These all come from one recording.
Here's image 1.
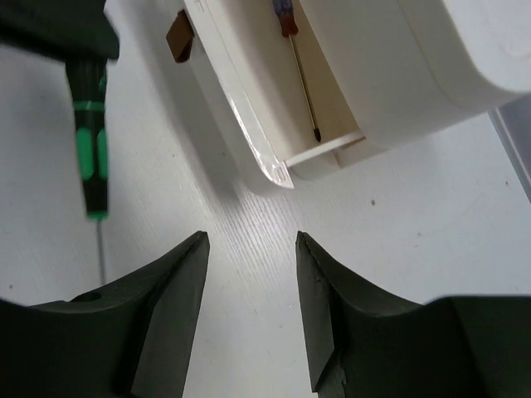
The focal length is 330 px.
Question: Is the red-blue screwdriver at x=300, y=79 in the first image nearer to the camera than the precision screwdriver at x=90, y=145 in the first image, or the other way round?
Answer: The precision screwdriver.

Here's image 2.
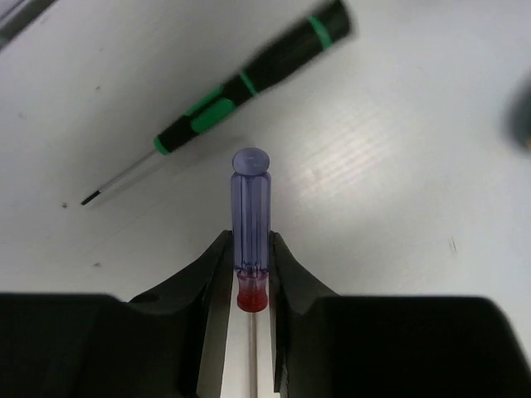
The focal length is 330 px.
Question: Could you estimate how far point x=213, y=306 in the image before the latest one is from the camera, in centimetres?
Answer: 34.3 centimeters.

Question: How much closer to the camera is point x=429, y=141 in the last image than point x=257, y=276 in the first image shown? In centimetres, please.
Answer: 20.2 centimeters.

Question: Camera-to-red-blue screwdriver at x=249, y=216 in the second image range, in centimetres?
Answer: 13.3 centimeters.

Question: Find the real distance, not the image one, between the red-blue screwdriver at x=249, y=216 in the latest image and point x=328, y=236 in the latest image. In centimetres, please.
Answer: 5.2 centimeters.

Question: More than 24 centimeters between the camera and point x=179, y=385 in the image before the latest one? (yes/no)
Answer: No.

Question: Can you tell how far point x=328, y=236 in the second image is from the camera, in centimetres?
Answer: 16.6 centimeters.

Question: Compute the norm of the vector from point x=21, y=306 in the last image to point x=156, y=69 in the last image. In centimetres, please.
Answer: 13.4 centimeters.

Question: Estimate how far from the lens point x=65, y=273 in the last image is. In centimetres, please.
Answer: 17.0 centimeters.

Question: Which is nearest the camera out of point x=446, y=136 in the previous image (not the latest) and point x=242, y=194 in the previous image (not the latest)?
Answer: Point x=242, y=194 in the previous image (not the latest).

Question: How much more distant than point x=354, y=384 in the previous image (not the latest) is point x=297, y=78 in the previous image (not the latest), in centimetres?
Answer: 22.4 centimeters.

